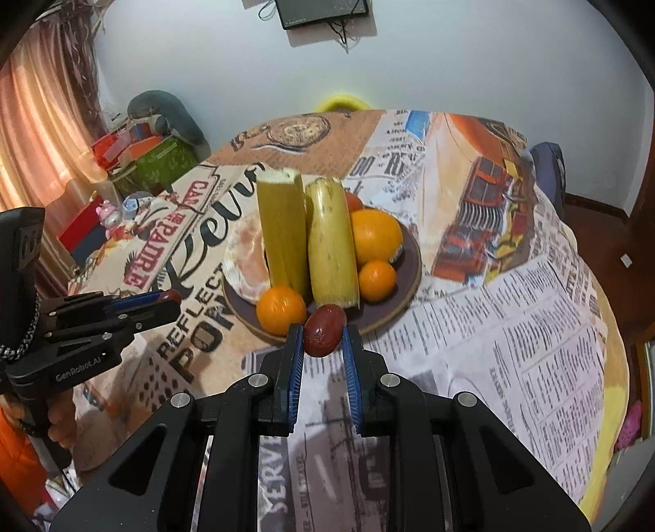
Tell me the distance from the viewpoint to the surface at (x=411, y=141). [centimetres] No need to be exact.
37 cm
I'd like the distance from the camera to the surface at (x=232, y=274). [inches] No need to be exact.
9 in
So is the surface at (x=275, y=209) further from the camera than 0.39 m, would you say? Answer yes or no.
No
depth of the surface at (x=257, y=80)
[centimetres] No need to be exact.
102 cm
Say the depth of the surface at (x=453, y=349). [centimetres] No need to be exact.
17 cm
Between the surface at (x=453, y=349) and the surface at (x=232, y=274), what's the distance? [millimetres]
197 mm
